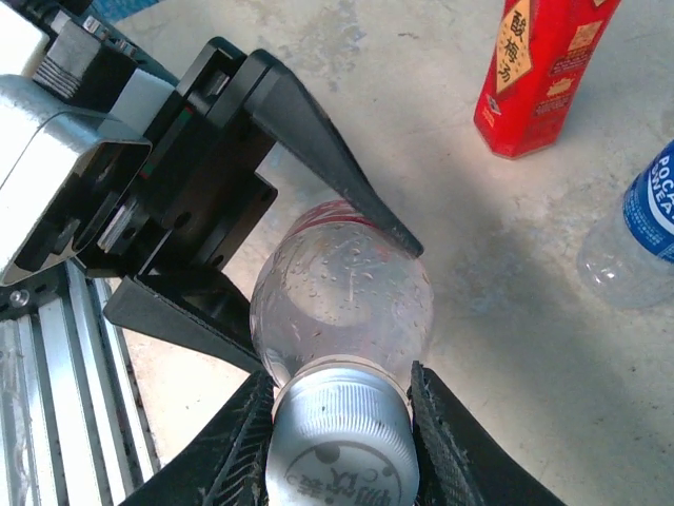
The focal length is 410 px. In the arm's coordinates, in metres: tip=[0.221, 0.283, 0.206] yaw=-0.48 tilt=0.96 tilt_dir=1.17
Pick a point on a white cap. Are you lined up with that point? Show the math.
White cap: at (339, 438)
Going straight down, the gripper lands at: (343, 391)
Offset right in the image ≈ 0.001 m
Offset up in the image ≈ -0.011 m
Image right, in the arm's axes = (cos(yaw), sin(yaw)) = (cos(-0.48), sin(-0.48)) = (0.887, -0.462)
Image up, in the arm's axes = (-sin(yaw), cos(yaw)) = (0.462, 0.887)
Move = offset right × image right + offset up × image up = 0.001 × (0.887, -0.462) + (-0.011) × (0.462, 0.887) = (-0.004, -0.010) m
Target = tip + move = (0.221, 0.283) + (-0.004, -0.010) = (0.217, 0.273) m
Distance to move = √((-0.004)² + (-0.010)²) = 0.011 m
Lined up (within 0.02 m)? 0.011 < 0.02, so yes
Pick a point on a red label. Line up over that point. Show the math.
Red label: at (335, 212)
Going straight down, the gripper lands at: (343, 391)
Offset right in the image ≈ -0.007 m
Offset up in the image ≈ 0.073 m
Image right, in the arm's axes = (cos(yaw), sin(yaw)) = (cos(-0.48), sin(-0.48)) = (0.887, -0.462)
Image up, in the arm's axes = (-sin(yaw), cos(yaw)) = (0.462, 0.887)
Move = offset right × image right + offset up × image up = -0.007 × (0.887, -0.462) + 0.073 × (0.462, 0.887) = (0.028, 0.068) m
Target = tip + move = (0.221, 0.283) + (0.028, 0.068) = (0.249, 0.351) m
Distance to move = √(0.028² + 0.068²) = 0.074 m
Lined up before the move (within 0.02 m)? 0.074 ≥ 0.02, so no
